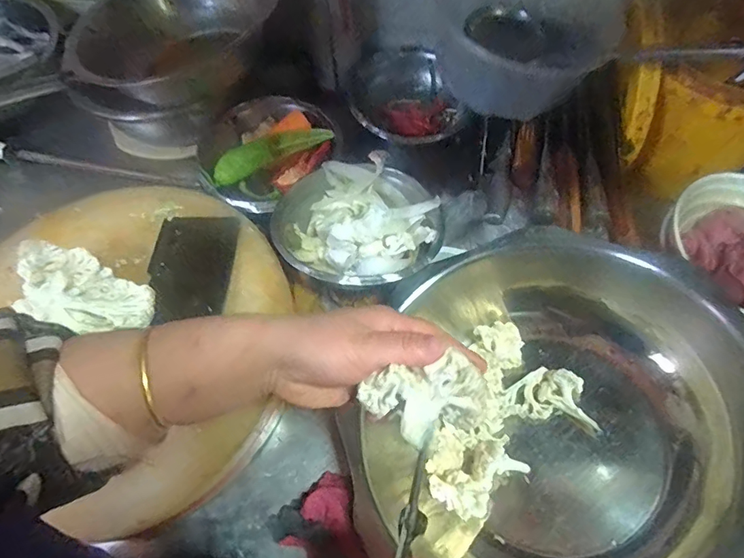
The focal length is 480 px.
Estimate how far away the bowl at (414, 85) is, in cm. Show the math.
Opposite edges: (350, 109), (467, 109)
Physical size ~ 18.0 cm
Size in the image = 467 - 350 = 117 px
Distance = focal length * physical size / size in the image = 480 * 18.0 / 117 = 73.8 cm
